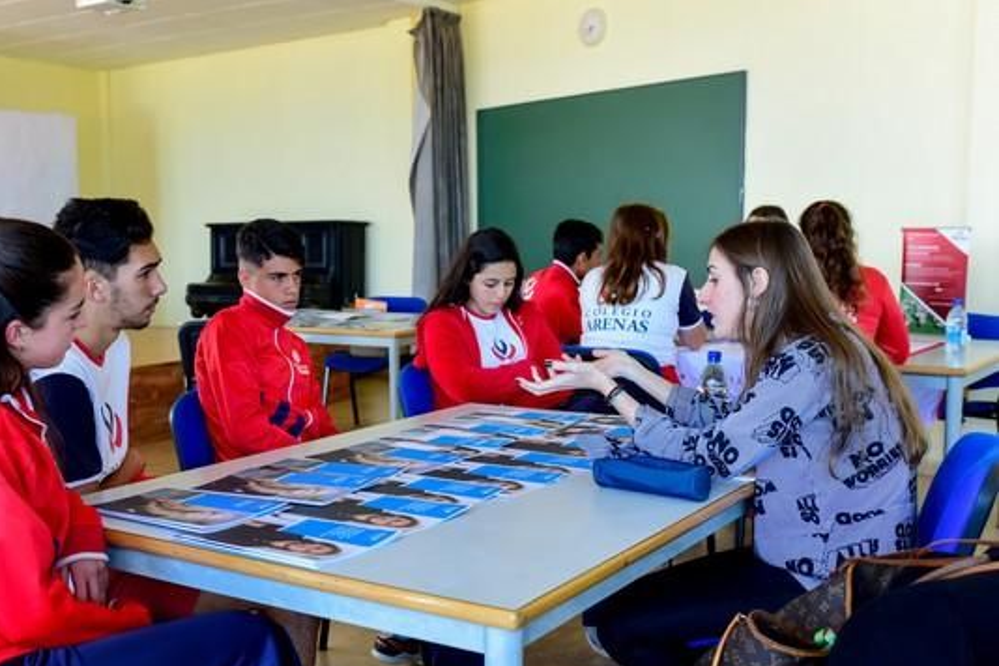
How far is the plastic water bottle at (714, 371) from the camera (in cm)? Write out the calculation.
Endpoints: (712, 349), (712, 399)
Real size ≈ 14.5 cm
Size in pixels = 399 - 349 = 50 px
Focal length ≈ 1050 px
Distance from the camera = focal length × real size / size in pixels = 1050 × 14.5 / 50 = 304.5 cm
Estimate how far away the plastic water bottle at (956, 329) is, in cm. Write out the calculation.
Endpoints: (955, 298), (958, 352)
Real size ≈ 20.5 cm
Size in pixels = √((958 - 955)² + (352 - 298)²) = 54 px
Distance from the camera = focal length × real size / size in pixels = 1050 × 20.5 / 54 = 398.6 cm
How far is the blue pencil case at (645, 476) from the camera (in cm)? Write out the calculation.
Endpoints: (592, 466), (712, 485)
Real size ≈ 19.7 cm
Size in pixels = √((712 - 592)² + (485 - 466)²) = 121 px
Distance from the camera = focal length × real size / size in pixels = 1050 × 19.7 / 121 = 171.0 cm
